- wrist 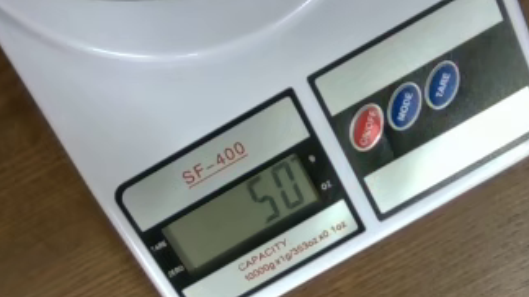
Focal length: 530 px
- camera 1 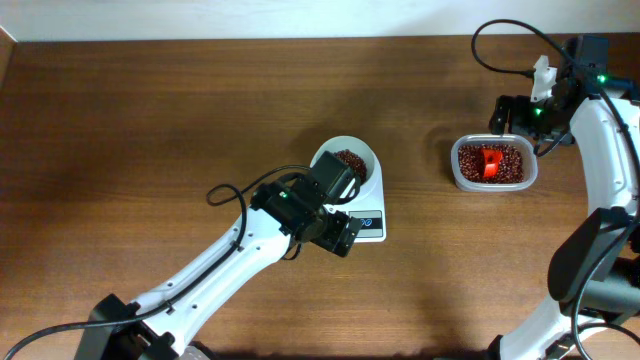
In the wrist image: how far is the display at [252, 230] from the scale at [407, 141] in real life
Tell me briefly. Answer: Looks like 6.1 cm.
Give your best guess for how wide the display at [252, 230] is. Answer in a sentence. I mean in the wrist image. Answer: I'd put it at 1.7 cm.
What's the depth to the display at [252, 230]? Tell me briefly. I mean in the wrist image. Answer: 18.3 cm.
